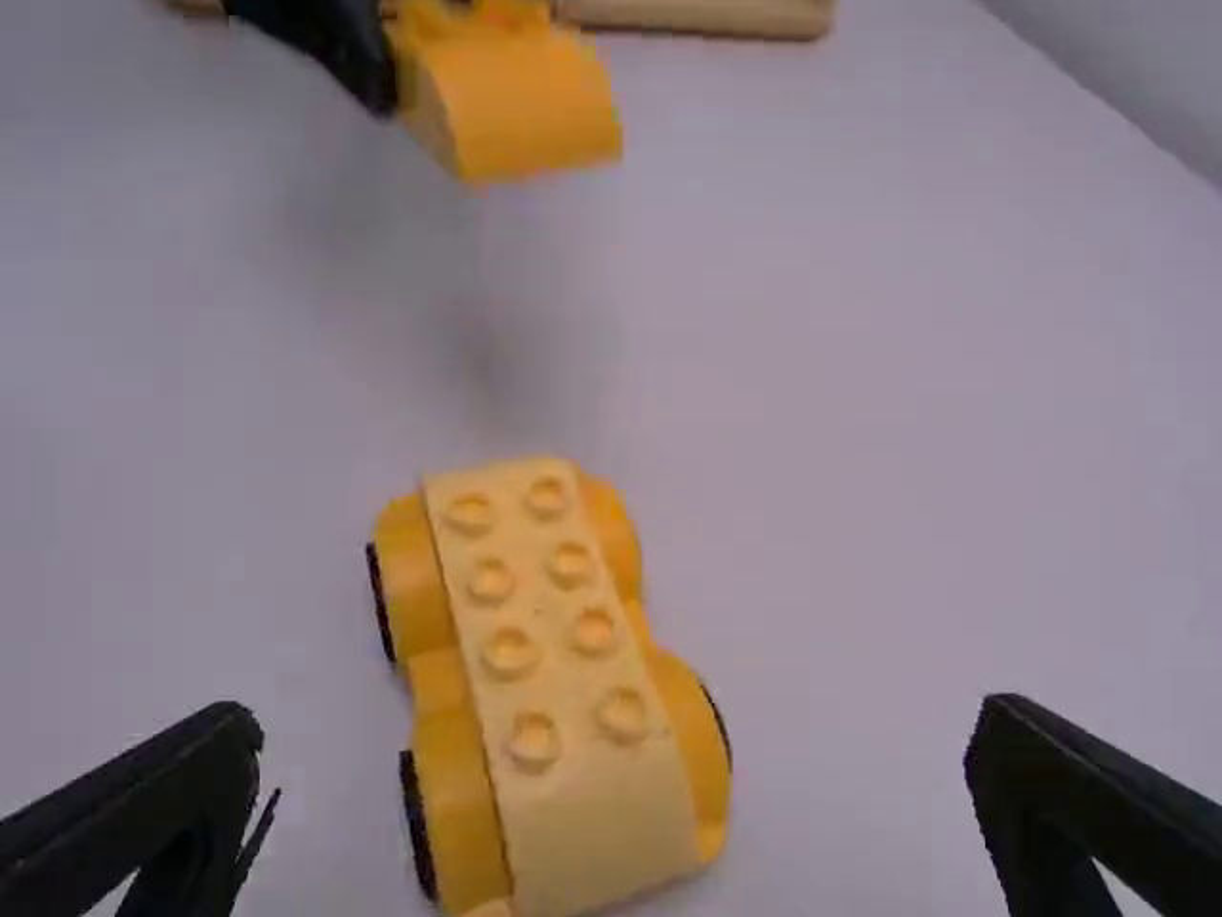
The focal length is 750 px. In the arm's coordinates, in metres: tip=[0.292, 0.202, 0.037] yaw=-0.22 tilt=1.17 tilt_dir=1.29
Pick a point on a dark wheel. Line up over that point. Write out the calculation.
Dark wheel: at (413, 803)
Where the gripper would land: (586, 827)
Offset right in the image: about -0.030 m
Offset up in the image: about 0.008 m
Image right, in the arm's axes = (cos(yaw), sin(yaw)) = (cos(-0.22), sin(-0.22)) = (0.976, -0.218)
Image up, in the arm's axes = (-sin(yaw), cos(yaw)) = (0.218, 0.976)
Move = offset right * image right + offset up * image up = -0.030 * (0.976, -0.218) + 0.008 * (0.218, 0.976) = (-0.028, 0.014) m
Goal = tip + move = (0.292, 0.202) + (-0.028, 0.014) = (0.264, 0.216) m
Distance to move = sqrt((-0.028)^2 + 0.014^2) = 0.031 m
Already lined up (within 0.02 m)? 0.031 >= 0.02, so no
